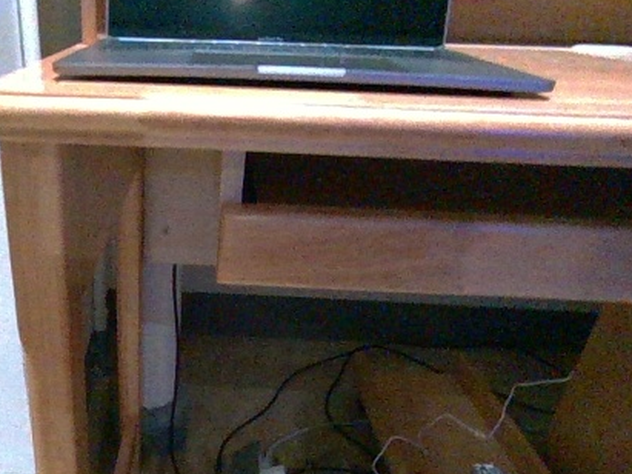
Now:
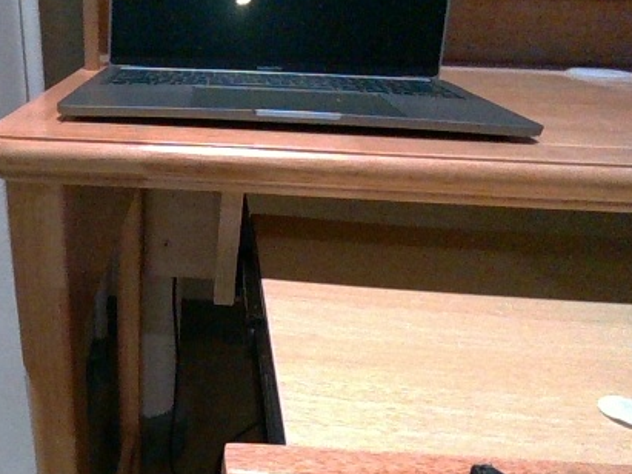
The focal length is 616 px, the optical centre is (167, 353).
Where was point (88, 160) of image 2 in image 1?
[84, 116]
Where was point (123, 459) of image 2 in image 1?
[123, 450]
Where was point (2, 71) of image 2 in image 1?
out of view
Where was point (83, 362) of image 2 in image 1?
[81, 336]
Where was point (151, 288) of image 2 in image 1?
[151, 276]
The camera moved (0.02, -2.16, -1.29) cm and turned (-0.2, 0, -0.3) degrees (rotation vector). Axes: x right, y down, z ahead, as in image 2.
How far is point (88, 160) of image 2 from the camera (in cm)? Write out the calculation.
In image 1: (84, 116)
Lens distortion: small
Without the rotation = (84, 116) rotated by (0.2, 0, 0.3) degrees = (85, 113)
Parallax in y = 113 - 160 = -47 px
Pixels from centre = 113 - 353 = -240 px
Depth = (focal length · move down - pixels from centre · move ahead) / parallax = (616 · (-2.16) - (-240) · (-1.29)) / (-47) = (-1330.56 - 309.6) / (-47) = -1640.16 / (-47) = 34.9 cm
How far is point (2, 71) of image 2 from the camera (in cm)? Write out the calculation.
In image 1: out of view, so can't triangulate
Estimated depth ≈ 61.1 cm
